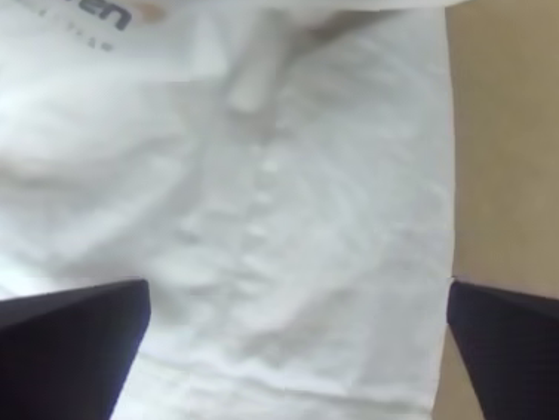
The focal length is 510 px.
Question: I want to know how far the surface at (240, 192) is from the camera. Measure in cm.
Answer: 19.0 cm

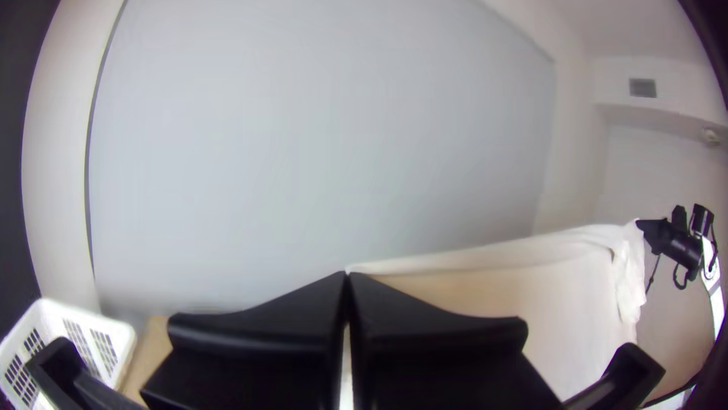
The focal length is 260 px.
Question: I want to know how far the surface at (309, 220) is from the camera. Measure in cm.
Answer: 76.6 cm

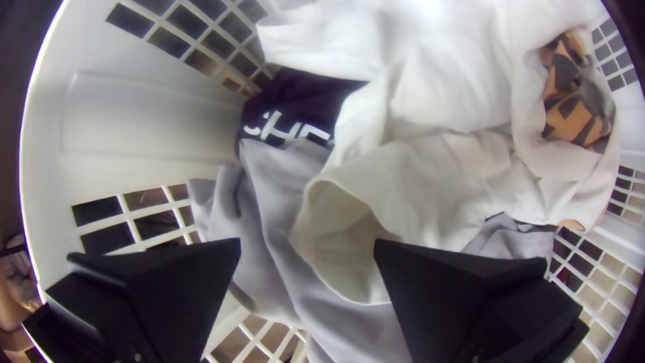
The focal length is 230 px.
Question: I want to know how far the surface at (266, 199) is from the camera. Measure in cm.
Answer: 12.6 cm

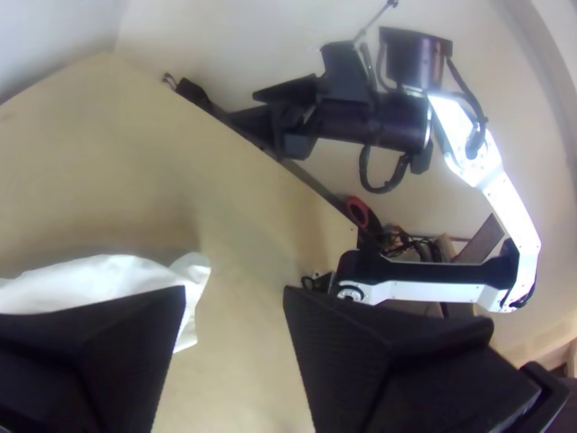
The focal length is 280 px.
Question: I want to know how far the surface at (218, 127) is from the camera. Measure in cm.
Answer: 55.2 cm

